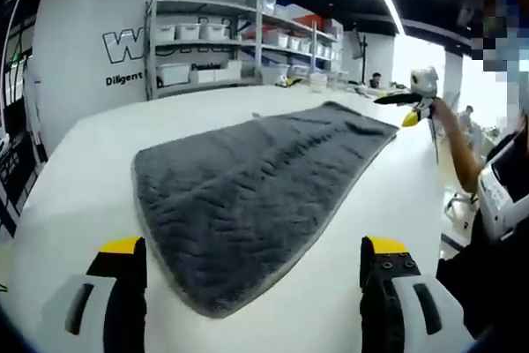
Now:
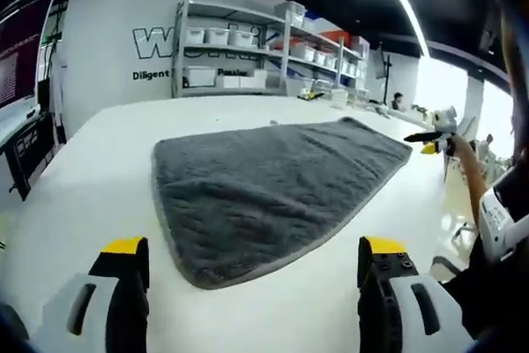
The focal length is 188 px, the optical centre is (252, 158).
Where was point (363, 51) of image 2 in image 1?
[337, 33]
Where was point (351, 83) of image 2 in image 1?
[326, 65]
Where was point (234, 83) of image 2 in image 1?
[209, 77]
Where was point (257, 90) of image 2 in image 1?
[233, 82]
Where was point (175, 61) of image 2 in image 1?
[148, 61]
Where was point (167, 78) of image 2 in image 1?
[140, 79]
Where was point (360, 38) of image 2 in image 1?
[332, 20]
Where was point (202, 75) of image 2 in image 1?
[176, 72]
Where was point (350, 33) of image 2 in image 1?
[322, 17]
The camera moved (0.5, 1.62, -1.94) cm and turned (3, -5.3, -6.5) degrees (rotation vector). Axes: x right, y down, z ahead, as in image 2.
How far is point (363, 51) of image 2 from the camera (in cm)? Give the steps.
In image 1: (337, 33)
Lens distortion: too large to triangulate
Depth ≈ 371.9 cm
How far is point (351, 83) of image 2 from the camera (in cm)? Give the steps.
In image 1: (326, 65)
Lens distortion: too large to triangulate
Depth ≈ 414.6 cm
